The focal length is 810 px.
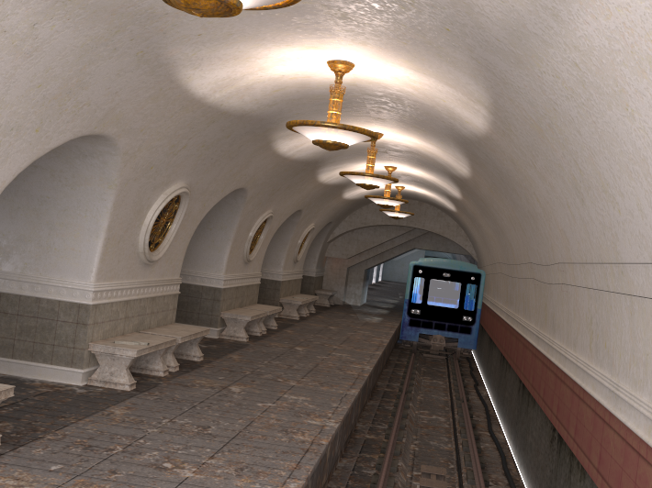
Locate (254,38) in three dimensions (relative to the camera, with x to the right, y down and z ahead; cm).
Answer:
(-68, -197, 780)

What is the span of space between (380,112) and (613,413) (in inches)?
245

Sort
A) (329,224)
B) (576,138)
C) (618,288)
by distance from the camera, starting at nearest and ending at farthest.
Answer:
(576,138), (618,288), (329,224)

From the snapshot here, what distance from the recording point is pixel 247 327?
1708 cm

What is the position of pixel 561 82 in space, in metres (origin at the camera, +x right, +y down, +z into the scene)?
(1.54, -1.06, 5.28)

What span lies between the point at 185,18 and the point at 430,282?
16.6 m

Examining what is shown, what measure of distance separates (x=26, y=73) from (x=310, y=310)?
61.0 feet

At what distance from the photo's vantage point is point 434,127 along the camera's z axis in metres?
11.1

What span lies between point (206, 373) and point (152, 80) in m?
5.05

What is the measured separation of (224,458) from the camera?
7391mm

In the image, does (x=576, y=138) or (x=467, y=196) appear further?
(x=467, y=196)

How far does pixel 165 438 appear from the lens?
7.85 meters

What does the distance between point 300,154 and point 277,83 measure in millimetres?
5054

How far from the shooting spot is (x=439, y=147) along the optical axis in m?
12.8

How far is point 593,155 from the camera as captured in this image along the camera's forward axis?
18.7 ft

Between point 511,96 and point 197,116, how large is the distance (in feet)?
14.0

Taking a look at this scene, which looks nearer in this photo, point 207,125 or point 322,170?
point 207,125

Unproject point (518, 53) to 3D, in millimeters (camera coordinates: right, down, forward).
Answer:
(1328, -1316, 5582)

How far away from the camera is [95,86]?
736 cm

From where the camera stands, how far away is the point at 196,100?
9.18 m

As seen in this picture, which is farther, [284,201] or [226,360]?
[284,201]

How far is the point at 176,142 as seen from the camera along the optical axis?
10.0m

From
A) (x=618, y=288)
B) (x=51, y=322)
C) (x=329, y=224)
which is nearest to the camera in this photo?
(x=618, y=288)
